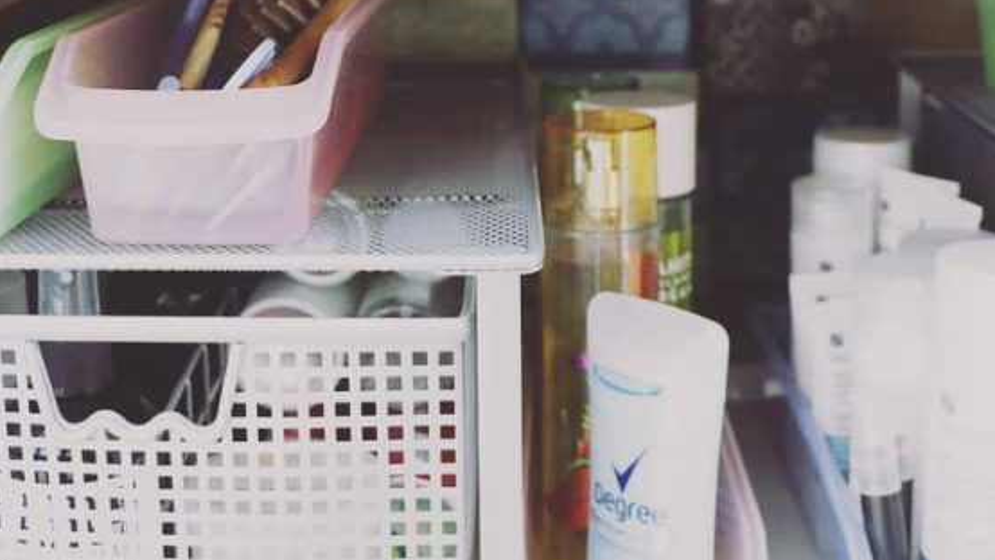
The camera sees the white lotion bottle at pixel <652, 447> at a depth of 94.8 cm.
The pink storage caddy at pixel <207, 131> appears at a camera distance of 90.4 cm.
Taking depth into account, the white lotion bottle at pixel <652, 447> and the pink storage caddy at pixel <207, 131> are 25.1 cm apart.
